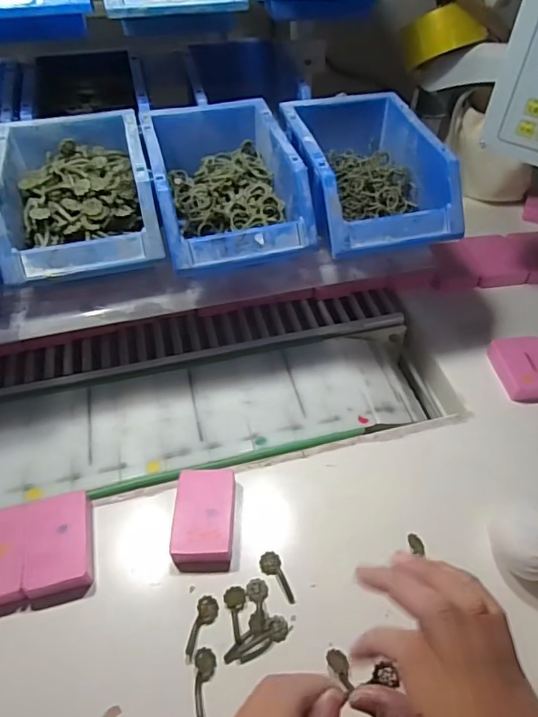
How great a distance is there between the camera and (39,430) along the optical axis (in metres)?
0.469

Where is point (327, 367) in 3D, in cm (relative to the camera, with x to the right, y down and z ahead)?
(5.9, 0.9, 50.6)

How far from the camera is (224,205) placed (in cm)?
45.7

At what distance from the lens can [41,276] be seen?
1.313 feet

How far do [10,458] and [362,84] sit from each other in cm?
73.3

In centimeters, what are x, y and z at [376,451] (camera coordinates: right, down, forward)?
(9.6, 8.3, 44.9)

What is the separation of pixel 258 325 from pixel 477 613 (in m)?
0.367

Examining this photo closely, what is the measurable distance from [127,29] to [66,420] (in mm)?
354

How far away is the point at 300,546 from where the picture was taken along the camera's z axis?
0.399m

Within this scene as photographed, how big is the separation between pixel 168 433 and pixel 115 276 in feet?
0.473

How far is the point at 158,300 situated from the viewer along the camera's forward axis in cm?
43.7

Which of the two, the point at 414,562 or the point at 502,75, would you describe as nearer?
the point at 414,562

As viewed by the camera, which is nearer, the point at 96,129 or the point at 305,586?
the point at 305,586

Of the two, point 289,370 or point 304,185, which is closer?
point 304,185

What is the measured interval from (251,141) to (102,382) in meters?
0.281

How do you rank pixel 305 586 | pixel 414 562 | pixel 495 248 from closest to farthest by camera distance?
pixel 414 562 → pixel 305 586 → pixel 495 248

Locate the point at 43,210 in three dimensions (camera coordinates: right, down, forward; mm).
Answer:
(-185, -121, 432)

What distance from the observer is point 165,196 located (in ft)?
1.301

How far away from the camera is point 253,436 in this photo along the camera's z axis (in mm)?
457

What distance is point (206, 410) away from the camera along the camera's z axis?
1.564 ft

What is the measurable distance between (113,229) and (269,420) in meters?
0.213

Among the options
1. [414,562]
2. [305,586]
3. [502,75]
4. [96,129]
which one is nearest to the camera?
[414,562]

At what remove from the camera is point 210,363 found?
51.5cm
